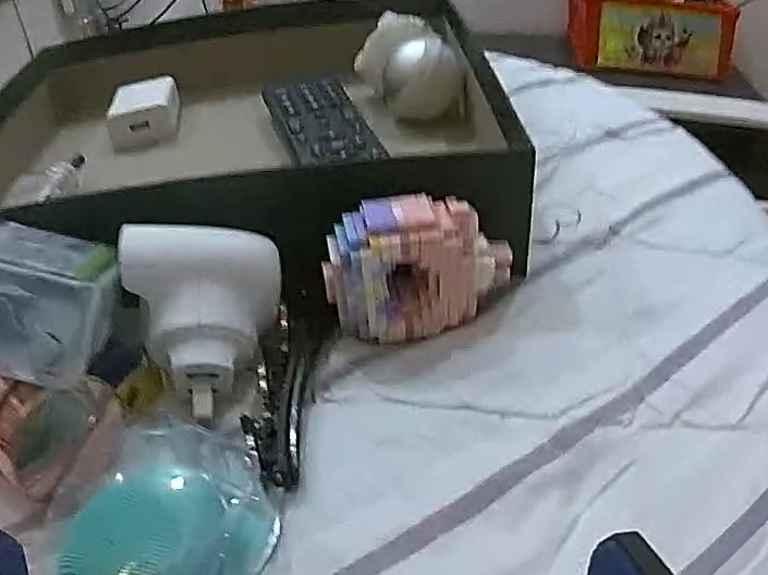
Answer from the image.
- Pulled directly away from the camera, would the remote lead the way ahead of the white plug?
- yes
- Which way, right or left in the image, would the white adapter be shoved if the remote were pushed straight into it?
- left
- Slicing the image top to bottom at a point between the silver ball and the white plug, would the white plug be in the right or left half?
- left
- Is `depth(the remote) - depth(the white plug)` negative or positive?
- positive
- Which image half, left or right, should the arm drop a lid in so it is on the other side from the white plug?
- right
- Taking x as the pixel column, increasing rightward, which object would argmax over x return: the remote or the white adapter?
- the remote
